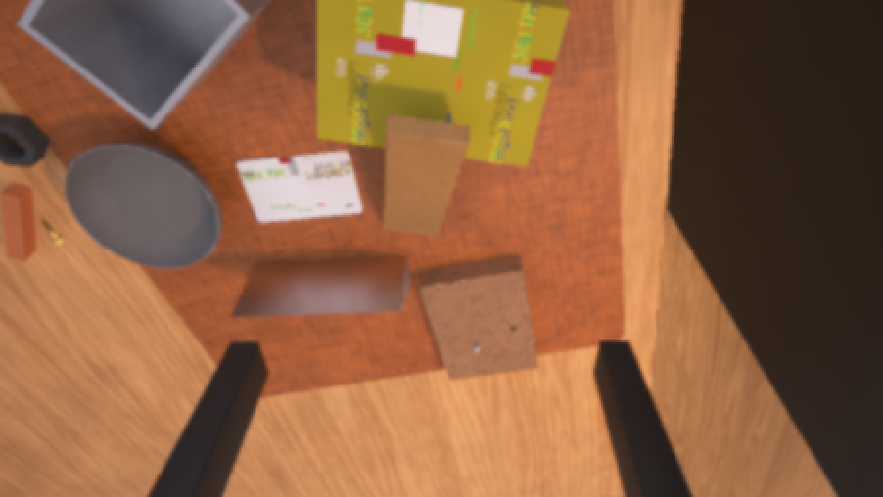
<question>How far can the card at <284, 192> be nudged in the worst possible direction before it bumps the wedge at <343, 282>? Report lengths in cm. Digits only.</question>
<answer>4.0</answer>
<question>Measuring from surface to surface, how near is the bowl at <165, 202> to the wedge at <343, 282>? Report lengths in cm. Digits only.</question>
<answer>3.7</answer>
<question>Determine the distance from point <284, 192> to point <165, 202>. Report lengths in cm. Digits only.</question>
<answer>9.2</answer>
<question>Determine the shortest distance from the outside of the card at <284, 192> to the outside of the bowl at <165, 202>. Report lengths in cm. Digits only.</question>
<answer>2.3</answer>
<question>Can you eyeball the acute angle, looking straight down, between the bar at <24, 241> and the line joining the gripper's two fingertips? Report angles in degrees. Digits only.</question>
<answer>65</answer>
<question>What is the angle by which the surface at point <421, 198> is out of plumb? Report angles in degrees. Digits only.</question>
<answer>54</answer>
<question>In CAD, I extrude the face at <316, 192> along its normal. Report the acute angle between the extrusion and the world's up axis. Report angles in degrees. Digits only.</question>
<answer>0</answer>
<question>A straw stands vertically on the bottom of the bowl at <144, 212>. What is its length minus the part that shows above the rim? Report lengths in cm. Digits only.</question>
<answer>2.3</answer>
